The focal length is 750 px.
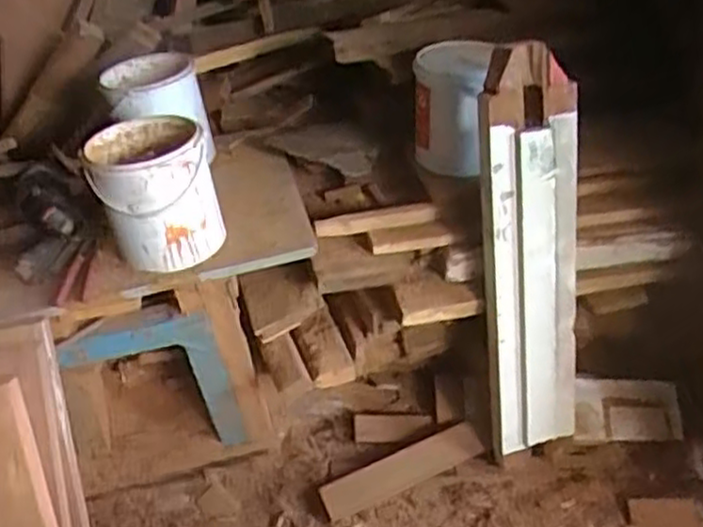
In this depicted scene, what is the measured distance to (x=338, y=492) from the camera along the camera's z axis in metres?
1.418

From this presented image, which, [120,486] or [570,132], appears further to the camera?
[120,486]

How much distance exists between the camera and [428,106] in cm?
129.5

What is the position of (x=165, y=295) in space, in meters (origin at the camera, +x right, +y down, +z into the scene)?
(-0.314, 0.055, 1.260)

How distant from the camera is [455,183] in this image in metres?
1.313

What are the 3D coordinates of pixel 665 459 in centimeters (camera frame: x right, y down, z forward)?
(61.4, 38.3, 145.9)

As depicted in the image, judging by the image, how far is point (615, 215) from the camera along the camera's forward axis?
4.356 ft

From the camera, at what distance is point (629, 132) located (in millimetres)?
1470

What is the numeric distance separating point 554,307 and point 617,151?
400 millimetres

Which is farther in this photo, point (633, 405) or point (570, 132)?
point (633, 405)

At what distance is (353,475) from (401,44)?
2.865ft

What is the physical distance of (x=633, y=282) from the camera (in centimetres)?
136.7

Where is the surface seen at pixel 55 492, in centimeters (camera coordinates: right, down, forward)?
(-43.1, 33.4, 109.0)

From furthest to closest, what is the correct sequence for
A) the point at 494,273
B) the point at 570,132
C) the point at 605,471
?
the point at 605,471 > the point at 494,273 > the point at 570,132

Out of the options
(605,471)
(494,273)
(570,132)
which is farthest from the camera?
(605,471)

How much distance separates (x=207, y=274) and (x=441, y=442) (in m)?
0.597

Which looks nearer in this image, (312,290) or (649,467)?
(312,290)

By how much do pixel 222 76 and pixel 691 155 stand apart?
1002 millimetres

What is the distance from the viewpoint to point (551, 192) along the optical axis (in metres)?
1.164

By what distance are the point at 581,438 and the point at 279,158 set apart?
0.802 m

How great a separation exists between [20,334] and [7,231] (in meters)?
0.297

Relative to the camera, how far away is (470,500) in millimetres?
1416

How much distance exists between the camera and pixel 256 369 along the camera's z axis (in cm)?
140.3
